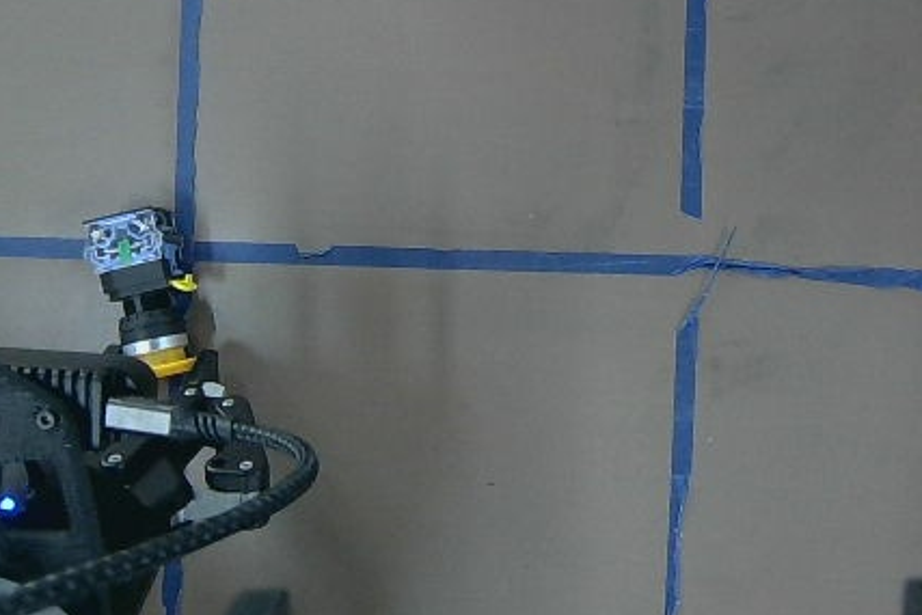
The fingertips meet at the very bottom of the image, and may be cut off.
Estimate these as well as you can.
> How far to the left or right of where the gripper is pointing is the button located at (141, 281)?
left: 18 cm
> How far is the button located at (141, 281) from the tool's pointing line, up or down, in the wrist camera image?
up: 1 cm
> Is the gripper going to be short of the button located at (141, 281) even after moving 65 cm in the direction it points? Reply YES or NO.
NO
